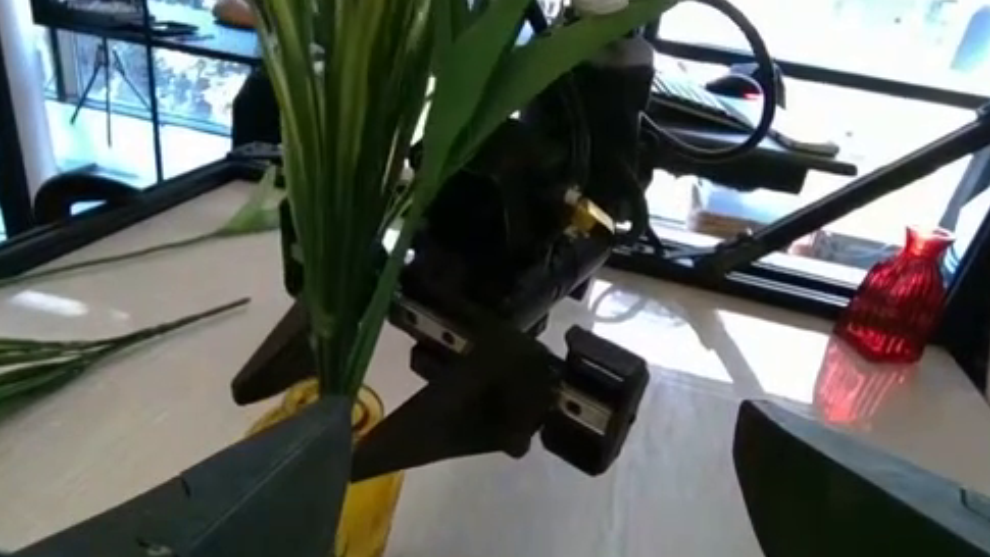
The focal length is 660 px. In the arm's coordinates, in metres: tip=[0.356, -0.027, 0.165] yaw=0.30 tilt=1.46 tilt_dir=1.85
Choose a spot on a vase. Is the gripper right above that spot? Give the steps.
Vase: pixel (362, 533)
Where the gripper would land: below the image
Gap right in the image ≈ -0.031 m
Gap up in the image ≈ 0.103 m
Image right, in the arm's axes = (cos(yaw), sin(yaw)) = (cos(0.30), sin(0.30)) = (0.955, 0.296)
Image up, in the arm's axes = (-sin(yaw), cos(yaw)) = (-0.296, 0.955)
Move = gap right * image right + gap up * image up = -0.031 * (0.955, 0.296) + 0.103 * (-0.296, 0.955) = (-0.060, 0.089) m
New position = tip + move = (0.356, -0.027) + (-0.060, 0.089) = (0.296, 0.062) m
Distance to move = sqrt((-0.060)^2 + 0.089^2) = 0.107 m
Lined up (within 0.02 m)? 0.107 >= 0.02, so no
